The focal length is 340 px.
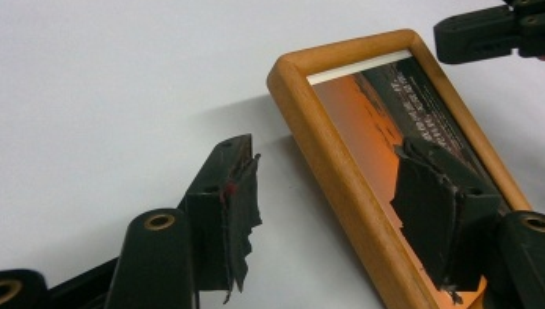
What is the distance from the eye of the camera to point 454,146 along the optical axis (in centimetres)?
20.5

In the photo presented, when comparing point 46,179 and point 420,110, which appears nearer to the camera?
point 46,179

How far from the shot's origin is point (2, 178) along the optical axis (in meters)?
0.17

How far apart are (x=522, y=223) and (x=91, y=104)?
22.0cm

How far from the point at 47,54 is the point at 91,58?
2.5 cm

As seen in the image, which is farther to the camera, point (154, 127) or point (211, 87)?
point (211, 87)

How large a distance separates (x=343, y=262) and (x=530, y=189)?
0.18 m

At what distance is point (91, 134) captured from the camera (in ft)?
0.66

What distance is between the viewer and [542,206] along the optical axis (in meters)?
0.24

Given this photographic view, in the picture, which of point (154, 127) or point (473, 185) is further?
point (154, 127)

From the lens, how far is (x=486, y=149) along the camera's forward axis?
0.21 metres

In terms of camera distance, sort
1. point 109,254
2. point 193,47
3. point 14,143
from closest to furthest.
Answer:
point 109,254 < point 14,143 < point 193,47

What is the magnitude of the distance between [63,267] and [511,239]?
170mm

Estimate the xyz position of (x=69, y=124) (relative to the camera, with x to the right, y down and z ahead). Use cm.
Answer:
(-11.4, -1.7, 20.0)

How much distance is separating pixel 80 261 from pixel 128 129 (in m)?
0.08

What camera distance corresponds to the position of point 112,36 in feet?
0.82

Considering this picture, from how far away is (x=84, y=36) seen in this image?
9.64 inches

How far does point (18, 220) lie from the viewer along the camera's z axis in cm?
16.4

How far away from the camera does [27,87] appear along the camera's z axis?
21.0cm

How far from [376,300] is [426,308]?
31 millimetres

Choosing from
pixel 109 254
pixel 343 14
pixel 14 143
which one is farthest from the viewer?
pixel 343 14

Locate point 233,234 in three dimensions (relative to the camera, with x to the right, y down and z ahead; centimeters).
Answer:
(-0.9, 1.9, 8.0)

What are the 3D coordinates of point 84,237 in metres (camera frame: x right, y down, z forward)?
(-0.088, 0.039, 0.166)
